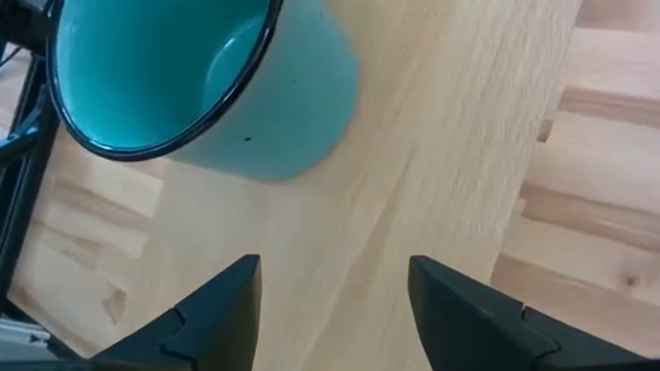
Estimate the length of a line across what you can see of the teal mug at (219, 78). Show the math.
Physical size ≈ 13.3 cm
Edge pixels: (49, 78), (355, 78)
Size in the image = 355 - 49 = 306 px
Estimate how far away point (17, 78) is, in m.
0.606
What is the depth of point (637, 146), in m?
0.277
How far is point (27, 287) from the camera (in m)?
0.545
